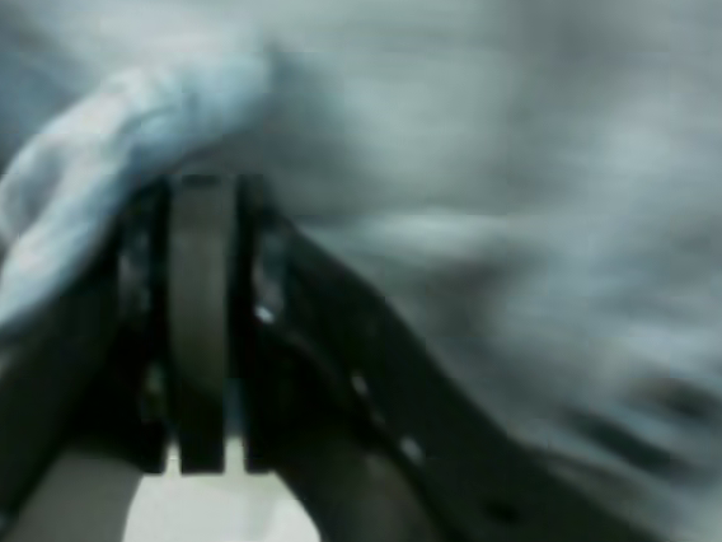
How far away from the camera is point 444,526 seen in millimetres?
59

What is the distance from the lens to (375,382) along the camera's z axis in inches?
2.98

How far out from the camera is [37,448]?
0.061m

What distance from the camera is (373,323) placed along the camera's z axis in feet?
0.279

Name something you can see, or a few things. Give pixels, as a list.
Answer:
- grey cloth [111,152]

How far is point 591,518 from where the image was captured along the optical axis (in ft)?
0.202

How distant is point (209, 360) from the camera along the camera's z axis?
0.091m
